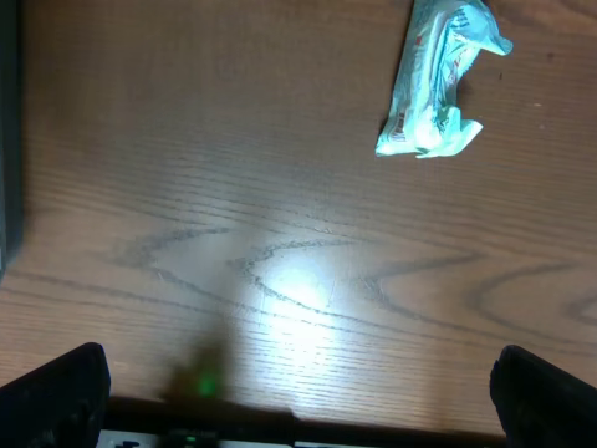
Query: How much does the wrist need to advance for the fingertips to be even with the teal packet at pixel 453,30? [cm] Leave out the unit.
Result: 20.3
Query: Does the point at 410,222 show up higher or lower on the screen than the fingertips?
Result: higher
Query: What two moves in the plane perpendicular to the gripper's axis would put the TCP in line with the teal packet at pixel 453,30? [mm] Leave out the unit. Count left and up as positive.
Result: -95, 71
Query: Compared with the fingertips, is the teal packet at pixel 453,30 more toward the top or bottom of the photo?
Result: top
